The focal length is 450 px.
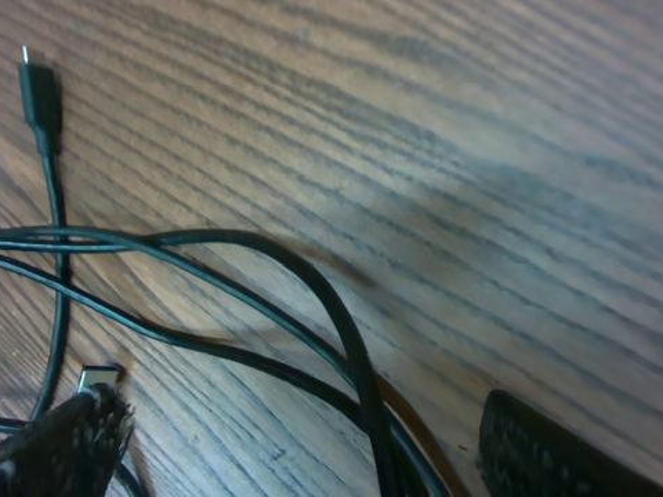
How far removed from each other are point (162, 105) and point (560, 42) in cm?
13.7

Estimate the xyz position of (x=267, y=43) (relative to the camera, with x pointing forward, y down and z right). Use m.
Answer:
(0.159, -0.074, -0.023)

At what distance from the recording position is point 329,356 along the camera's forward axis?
0.150 meters

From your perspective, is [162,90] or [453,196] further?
[162,90]

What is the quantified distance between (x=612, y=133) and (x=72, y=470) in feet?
0.522

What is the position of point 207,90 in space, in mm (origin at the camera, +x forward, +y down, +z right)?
(163, -59, -46)

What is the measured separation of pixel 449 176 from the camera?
0.144 meters

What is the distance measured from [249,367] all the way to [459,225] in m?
0.086

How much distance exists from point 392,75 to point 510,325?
0.088m

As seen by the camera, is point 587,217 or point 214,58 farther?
point 214,58

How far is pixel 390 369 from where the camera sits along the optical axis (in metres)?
0.146

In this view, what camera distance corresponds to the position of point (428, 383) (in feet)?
0.472

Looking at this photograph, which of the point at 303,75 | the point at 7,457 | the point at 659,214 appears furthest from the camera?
the point at 303,75

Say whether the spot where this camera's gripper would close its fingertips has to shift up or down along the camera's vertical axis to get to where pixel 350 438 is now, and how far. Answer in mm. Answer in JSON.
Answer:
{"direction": "down", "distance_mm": 28}

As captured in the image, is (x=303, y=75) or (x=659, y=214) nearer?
(x=659, y=214)

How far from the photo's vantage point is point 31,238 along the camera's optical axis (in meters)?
0.174

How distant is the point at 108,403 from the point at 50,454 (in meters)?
0.020

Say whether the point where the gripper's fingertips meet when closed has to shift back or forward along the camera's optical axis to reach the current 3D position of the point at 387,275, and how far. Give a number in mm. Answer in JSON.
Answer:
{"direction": "forward", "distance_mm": 53}

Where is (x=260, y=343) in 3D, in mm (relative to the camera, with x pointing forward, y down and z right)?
(156, 33, -25)

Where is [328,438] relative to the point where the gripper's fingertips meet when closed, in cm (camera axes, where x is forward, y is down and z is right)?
(5.5, 2.9, 0.4)

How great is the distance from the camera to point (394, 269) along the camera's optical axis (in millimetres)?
147

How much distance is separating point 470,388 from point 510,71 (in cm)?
10.0

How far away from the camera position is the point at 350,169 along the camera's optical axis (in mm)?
151

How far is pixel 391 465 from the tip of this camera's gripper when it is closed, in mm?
58

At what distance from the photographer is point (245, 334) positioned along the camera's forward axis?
157 mm

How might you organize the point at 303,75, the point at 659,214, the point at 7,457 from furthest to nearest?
the point at 303,75 → the point at 659,214 → the point at 7,457

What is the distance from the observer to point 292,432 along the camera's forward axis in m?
0.152
